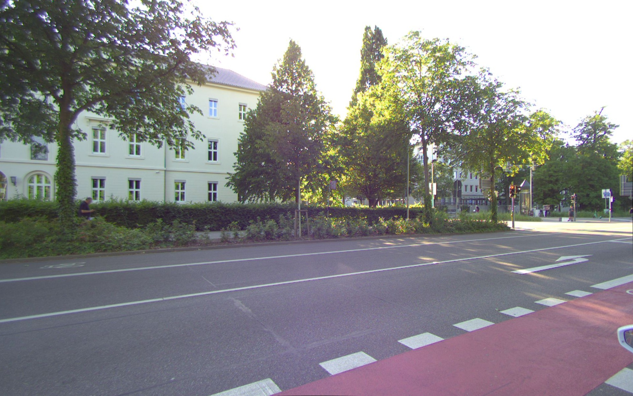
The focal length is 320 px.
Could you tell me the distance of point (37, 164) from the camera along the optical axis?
25537 millimetres

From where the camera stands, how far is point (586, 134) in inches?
2181

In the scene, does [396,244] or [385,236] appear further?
[385,236]

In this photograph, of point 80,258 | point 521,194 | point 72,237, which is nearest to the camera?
point 80,258

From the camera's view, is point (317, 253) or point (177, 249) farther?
point (177, 249)

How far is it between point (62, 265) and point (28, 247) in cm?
256

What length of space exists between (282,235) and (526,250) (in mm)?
8957

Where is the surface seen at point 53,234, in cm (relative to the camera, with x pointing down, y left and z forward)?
(100, 816, 998)

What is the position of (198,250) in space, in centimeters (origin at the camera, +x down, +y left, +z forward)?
(157, 395, 1063)

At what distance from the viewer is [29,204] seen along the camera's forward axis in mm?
13829

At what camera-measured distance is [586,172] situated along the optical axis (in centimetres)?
5249

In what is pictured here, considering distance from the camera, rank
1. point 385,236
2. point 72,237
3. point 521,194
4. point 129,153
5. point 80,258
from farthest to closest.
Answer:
point 521,194 → point 129,153 → point 385,236 → point 72,237 → point 80,258

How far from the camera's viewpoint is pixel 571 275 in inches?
265

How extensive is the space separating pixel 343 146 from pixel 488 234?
12128 mm

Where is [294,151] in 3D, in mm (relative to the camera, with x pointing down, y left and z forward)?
(-2149, 1125, 14922)

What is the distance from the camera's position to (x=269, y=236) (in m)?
14.0

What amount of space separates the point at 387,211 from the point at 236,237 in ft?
46.3

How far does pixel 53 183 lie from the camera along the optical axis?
10.4 metres

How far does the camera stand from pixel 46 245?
9.68 m

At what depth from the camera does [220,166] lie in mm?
32951

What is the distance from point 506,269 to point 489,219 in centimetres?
1707

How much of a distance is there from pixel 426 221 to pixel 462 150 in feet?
21.5

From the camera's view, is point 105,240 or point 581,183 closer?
point 105,240
